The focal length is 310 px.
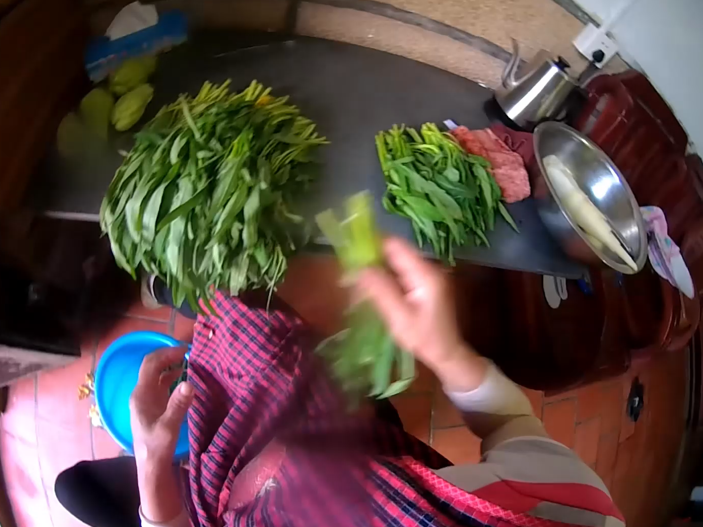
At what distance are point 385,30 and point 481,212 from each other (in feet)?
1.51

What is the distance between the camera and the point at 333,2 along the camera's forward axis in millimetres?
480

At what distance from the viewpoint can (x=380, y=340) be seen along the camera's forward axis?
281 mm

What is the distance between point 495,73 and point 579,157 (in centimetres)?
29.2

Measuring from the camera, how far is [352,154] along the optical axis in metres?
0.46

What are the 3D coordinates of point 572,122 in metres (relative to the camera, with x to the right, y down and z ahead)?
(0.557, -0.355, 0.582)

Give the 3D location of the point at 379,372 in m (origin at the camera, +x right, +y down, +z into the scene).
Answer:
(0.028, 0.107, 0.292)

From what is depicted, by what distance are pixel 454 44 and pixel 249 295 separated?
705 mm

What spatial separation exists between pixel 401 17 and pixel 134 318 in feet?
3.42

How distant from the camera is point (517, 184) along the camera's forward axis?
506 millimetres

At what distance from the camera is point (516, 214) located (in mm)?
532

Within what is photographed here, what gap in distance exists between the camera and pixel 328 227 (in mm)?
249

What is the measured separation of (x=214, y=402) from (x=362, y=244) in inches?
15.79

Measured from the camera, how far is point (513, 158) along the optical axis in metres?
0.53

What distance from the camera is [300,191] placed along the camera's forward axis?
0.42 meters

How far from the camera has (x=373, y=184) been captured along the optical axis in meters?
0.45

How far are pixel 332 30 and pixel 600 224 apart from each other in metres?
0.67

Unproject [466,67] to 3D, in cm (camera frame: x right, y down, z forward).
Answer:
(28.8, -48.7, 63.0)
